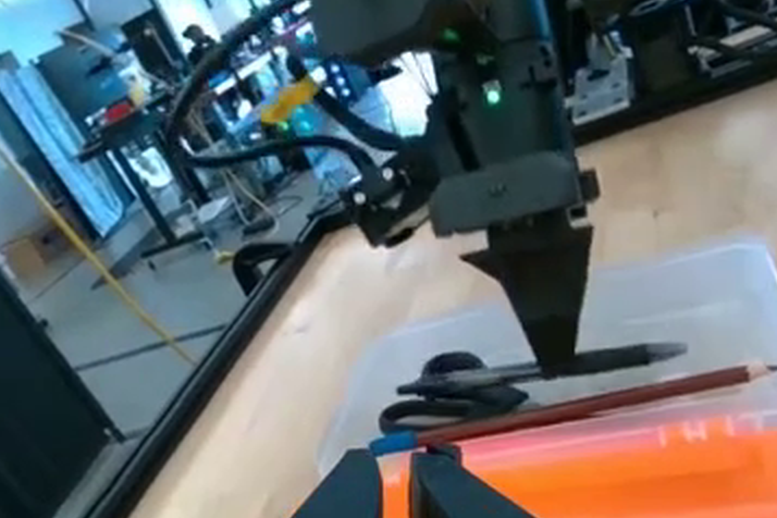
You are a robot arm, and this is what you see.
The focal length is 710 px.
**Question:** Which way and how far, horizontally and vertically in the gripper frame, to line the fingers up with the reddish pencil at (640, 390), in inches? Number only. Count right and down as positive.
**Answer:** 5, 3

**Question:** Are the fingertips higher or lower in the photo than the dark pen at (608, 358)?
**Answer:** lower

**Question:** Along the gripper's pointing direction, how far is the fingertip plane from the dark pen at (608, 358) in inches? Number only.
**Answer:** 9

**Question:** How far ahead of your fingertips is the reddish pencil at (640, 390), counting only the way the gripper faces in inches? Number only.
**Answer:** 8

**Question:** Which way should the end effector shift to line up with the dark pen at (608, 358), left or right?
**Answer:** right

